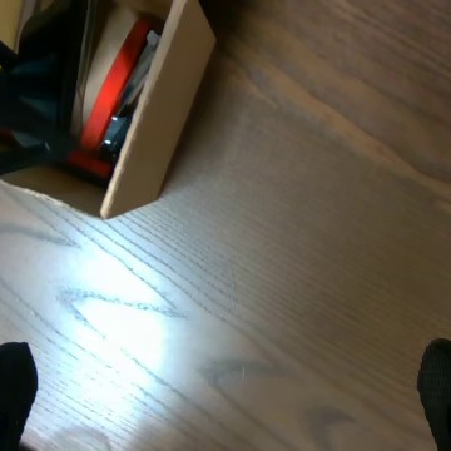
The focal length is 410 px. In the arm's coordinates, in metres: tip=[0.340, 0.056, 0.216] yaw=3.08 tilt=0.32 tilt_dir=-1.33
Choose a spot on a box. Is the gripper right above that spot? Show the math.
Box: pixel (187, 35)
Going straight down, the gripper lands at: (254, 232)
Offset right in the picture ≈ -0.039 m
Offset up in the picture ≈ 0.125 m
Picture right, in the arm's axes = (cos(yaw), sin(yaw)) = (cos(3.08), sin(3.08)) = (-0.998, 0.062)
Picture up, in the arm's axes = (-sin(yaw), cos(yaw)) = (-0.062, -0.998)
Move = offset right * picture right + offset up * picture up = -0.039 * (-0.998, 0.062) + 0.125 * (-0.062, -0.998) = (0.031, -0.127) m
New position = tip + move = (0.340, 0.056) + (0.031, -0.127) = (0.371, -0.071) m
Distance to move = sqrt(0.031^2 + (-0.127)^2) = 0.131 m
Lined up (within 0.02 m)? 0.131 >= 0.02, so no
